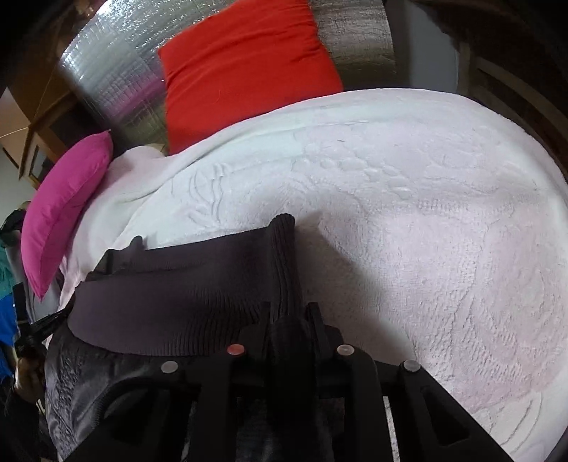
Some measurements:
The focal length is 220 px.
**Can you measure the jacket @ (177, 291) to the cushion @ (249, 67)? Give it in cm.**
38.0 cm

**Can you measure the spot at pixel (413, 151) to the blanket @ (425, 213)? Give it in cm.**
7.4 cm

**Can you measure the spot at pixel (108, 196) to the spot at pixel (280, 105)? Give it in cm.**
35.2 cm

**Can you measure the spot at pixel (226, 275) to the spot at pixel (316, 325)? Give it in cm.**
8.7 cm

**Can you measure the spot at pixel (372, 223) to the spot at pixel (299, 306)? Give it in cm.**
7.5 cm

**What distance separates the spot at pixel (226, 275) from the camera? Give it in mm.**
158 mm

